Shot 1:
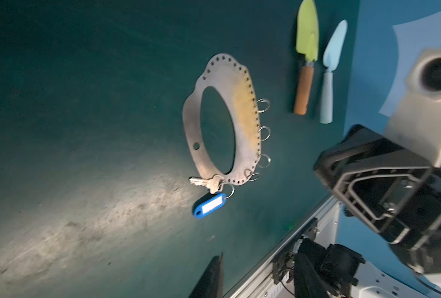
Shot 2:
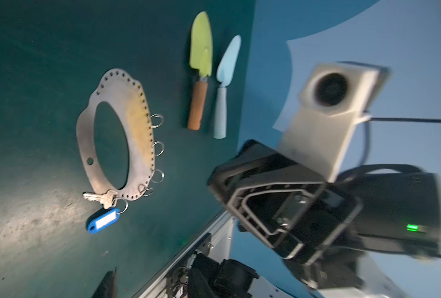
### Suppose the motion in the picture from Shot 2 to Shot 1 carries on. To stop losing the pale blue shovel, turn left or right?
right

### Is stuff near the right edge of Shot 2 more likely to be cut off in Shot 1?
yes

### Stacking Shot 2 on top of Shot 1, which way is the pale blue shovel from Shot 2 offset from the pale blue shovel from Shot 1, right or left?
left

